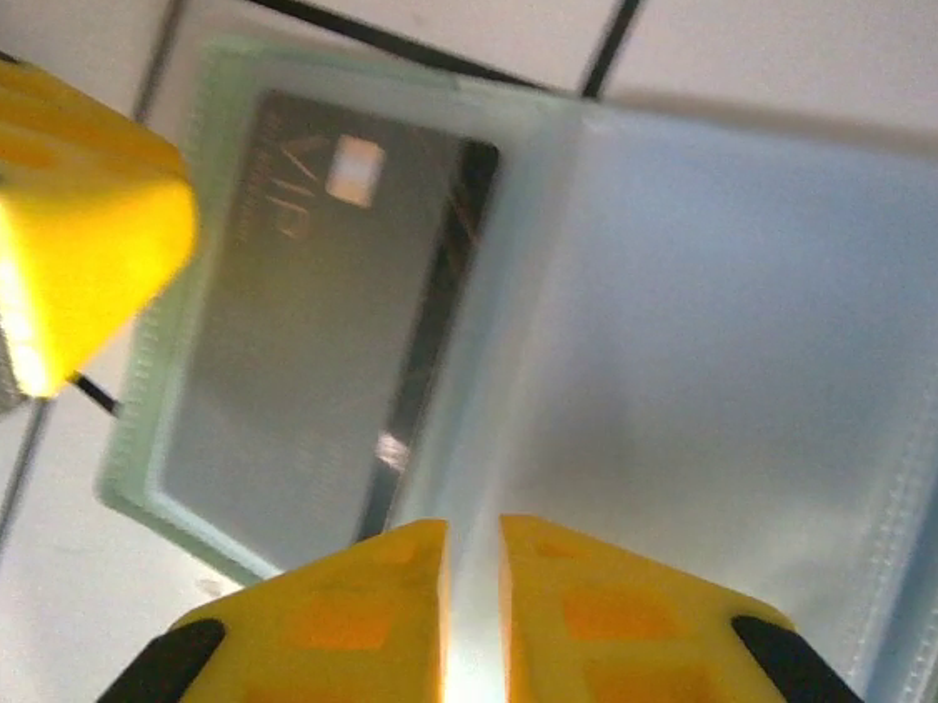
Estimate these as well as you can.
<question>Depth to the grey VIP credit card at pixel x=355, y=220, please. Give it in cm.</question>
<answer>about 12.2 cm</answer>
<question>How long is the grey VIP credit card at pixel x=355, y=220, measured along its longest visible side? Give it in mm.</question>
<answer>about 90 mm</answer>
